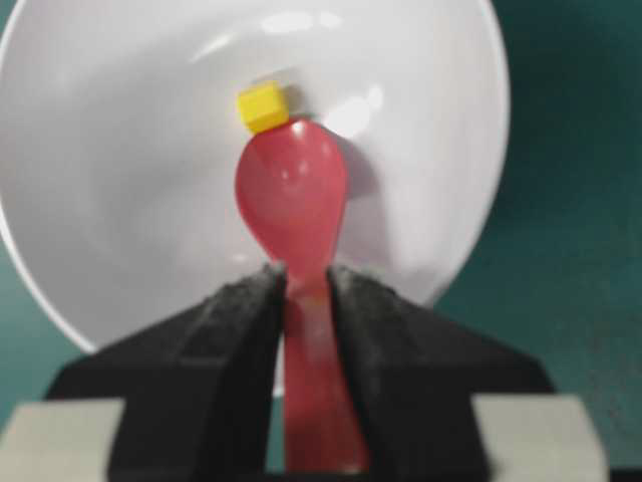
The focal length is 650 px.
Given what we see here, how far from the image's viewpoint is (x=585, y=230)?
221 millimetres

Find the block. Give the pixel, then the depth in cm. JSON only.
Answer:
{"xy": [263, 106], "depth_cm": 22.0}

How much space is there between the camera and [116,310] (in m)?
0.200

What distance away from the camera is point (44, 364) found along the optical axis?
269 mm

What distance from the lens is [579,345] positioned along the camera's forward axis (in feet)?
0.731

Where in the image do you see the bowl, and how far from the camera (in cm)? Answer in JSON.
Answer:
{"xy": [121, 152], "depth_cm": 22.5}

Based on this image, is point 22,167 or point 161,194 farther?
point 161,194

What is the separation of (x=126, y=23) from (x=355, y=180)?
9.2 centimetres

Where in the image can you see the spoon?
(293,196)

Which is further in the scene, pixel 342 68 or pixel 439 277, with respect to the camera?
pixel 342 68

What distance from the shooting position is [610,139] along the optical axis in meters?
0.218

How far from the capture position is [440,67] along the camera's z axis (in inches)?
7.35

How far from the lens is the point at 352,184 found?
22.1 centimetres

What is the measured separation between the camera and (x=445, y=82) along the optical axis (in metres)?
0.186

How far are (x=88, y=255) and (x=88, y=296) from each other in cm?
1.6

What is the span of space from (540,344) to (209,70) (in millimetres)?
151

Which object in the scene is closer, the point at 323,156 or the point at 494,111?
the point at 494,111

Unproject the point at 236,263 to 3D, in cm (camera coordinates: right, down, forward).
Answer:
(-2.8, 0.5, 22.8)

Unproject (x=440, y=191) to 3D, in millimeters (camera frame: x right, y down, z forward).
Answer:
(35, -17, 186)

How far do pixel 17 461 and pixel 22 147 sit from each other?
15.2 centimetres
